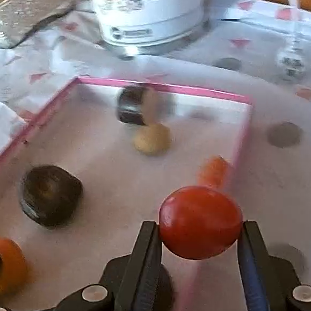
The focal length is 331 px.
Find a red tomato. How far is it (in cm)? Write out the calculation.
Pixel: (200, 222)
Endpoints: (158, 222), (242, 222)
Apparent size = 242 - 158 = 84 px
Physical size: about 2.9 cm
Depth = focal length * physical size / apparent size = 331 * 2.9 / 84 = 11.4 cm
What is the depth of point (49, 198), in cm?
20.9
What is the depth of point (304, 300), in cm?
7.4
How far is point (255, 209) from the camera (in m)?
0.221
